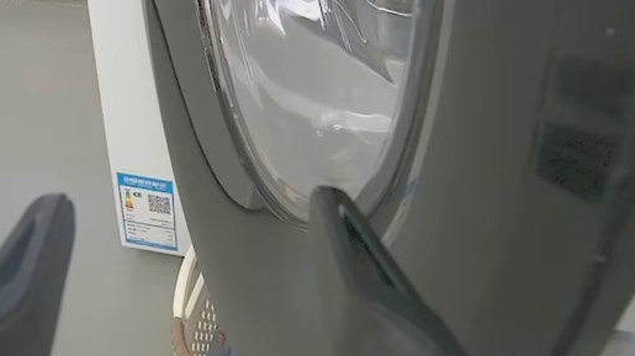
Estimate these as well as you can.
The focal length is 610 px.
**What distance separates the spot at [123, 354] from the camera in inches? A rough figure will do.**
25 in

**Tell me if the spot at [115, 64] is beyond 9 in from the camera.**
yes

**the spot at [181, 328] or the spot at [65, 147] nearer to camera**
the spot at [181, 328]

